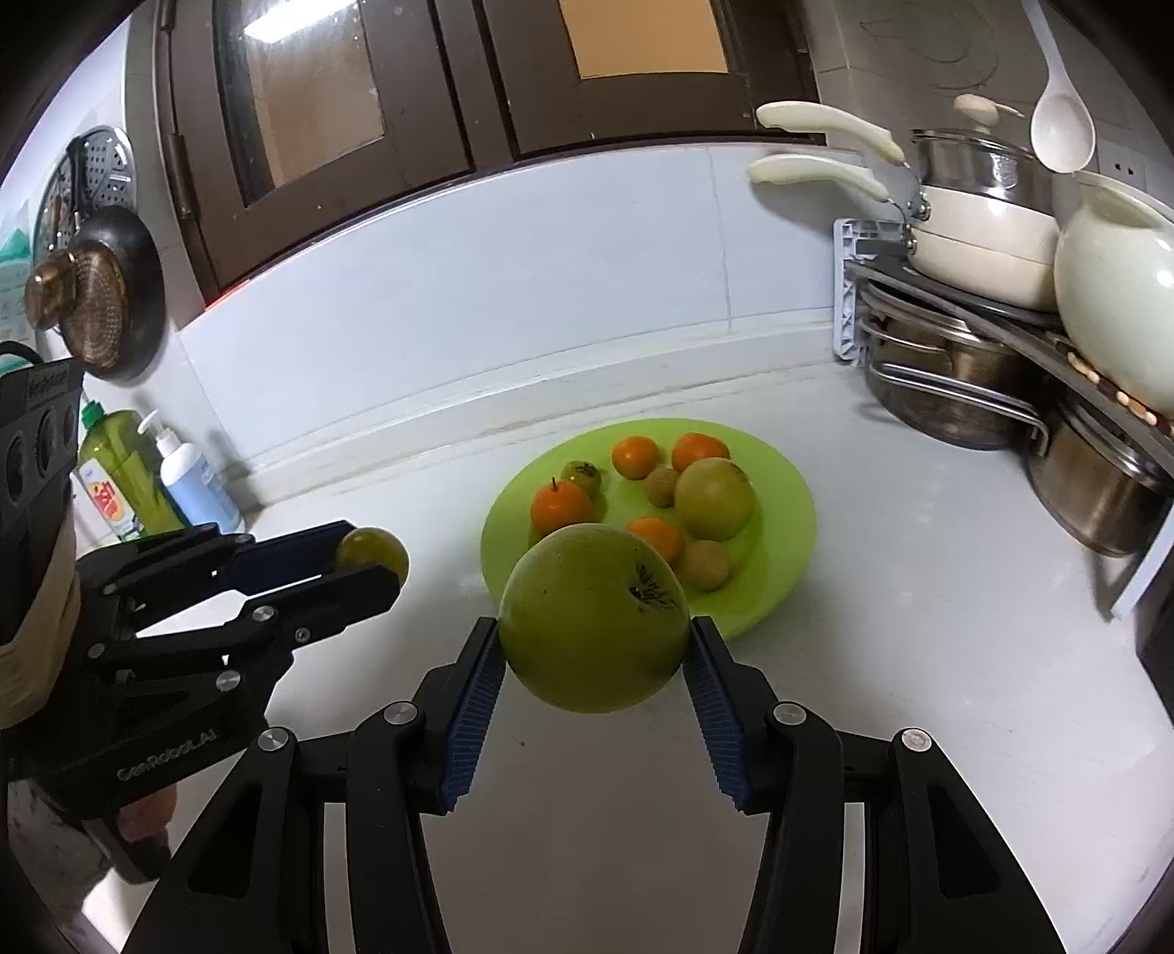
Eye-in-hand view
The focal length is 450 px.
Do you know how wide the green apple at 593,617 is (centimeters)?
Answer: 4.5
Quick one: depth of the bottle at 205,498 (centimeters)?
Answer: 35.8
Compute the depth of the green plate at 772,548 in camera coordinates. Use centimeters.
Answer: 25.0
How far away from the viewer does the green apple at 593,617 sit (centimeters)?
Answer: 9.2
